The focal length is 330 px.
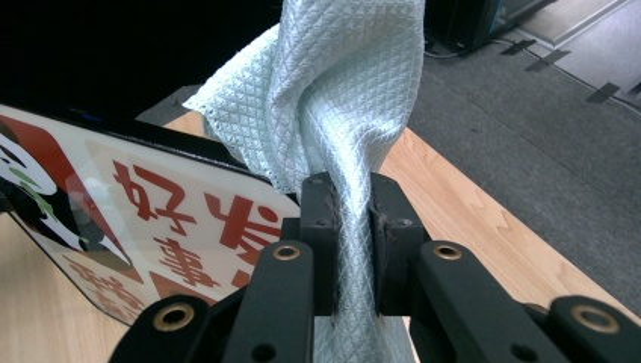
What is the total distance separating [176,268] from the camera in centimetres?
21.7

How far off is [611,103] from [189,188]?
1.669 m

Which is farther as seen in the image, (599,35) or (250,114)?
(599,35)

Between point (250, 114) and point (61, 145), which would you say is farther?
point (61, 145)

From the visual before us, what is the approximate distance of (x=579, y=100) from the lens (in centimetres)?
129.8

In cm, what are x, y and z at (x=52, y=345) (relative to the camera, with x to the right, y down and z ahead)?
(-31.7, 19.5, 38.7)

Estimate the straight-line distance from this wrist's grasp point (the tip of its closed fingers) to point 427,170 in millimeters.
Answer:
364

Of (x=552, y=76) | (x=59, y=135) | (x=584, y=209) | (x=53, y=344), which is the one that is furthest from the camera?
(x=552, y=76)

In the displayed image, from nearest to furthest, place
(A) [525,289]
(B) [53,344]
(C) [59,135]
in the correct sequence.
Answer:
(C) [59,135], (A) [525,289], (B) [53,344]

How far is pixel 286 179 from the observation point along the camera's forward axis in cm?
11.3

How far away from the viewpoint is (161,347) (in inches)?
1.95

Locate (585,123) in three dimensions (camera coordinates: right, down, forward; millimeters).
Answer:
(1011, -220, 1237)

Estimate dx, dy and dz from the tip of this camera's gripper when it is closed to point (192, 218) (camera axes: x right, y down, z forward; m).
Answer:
(-0.075, 0.013, 0.059)

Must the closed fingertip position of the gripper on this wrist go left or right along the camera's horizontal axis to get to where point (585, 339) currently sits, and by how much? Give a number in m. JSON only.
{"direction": "right", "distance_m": 0.032}

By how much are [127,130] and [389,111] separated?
0.121 m

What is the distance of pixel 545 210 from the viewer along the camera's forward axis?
1.079m

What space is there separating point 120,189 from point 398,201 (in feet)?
0.529

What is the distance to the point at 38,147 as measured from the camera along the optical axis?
0.605ft

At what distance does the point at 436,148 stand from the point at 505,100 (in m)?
0.386

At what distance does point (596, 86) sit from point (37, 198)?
1763mm

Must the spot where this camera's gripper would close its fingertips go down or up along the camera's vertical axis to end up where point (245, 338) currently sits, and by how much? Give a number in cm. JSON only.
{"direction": "down", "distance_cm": 1.7}

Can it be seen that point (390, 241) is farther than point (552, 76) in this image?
No

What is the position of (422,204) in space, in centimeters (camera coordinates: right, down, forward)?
(13.2, 3.0, 42.2)

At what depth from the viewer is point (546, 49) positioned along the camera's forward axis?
4.830 feet

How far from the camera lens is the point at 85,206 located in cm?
21.0

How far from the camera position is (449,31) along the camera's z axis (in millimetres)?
1454

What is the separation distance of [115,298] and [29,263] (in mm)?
246
